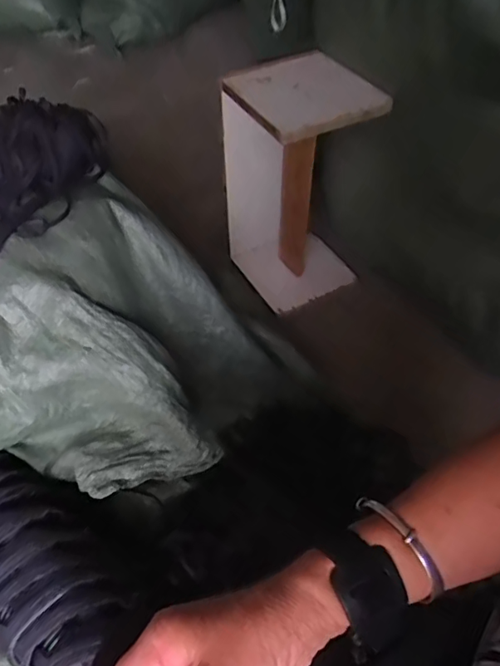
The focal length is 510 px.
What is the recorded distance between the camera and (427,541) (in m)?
0.29

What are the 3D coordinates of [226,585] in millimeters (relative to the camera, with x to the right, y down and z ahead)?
(-29, 304, 615)

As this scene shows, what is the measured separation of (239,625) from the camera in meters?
0.26

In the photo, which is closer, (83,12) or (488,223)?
(488,223)

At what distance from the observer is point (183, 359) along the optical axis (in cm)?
86.1

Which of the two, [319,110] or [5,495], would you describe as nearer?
[5,495]

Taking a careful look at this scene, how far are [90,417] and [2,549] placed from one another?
19.7 cm

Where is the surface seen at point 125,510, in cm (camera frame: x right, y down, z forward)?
(-18.0, 25.7, 73.8)

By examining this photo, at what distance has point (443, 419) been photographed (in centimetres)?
104.0

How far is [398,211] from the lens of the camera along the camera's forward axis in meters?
1.13

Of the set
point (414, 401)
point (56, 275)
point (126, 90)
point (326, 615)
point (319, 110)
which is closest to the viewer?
point (326, 615)

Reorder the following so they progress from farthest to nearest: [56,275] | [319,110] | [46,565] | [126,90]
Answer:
[126,90]
[319,110]
[56,275]
[46,565]

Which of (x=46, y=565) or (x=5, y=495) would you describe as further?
(x=5, y=495)

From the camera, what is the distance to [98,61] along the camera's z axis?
1870 millimetres

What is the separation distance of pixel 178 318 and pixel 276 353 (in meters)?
0.20

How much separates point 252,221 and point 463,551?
0.88 m

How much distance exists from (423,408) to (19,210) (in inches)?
32.35

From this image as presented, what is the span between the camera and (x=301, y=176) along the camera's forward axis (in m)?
1.01

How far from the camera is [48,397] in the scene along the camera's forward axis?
2.207ft

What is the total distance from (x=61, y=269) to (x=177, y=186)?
4.453 feet

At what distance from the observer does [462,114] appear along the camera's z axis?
820 millimetres

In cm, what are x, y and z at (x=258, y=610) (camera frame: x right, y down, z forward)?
(0.5, 14.4, 26.5)

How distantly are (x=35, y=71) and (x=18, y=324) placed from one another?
167.1 centimetres
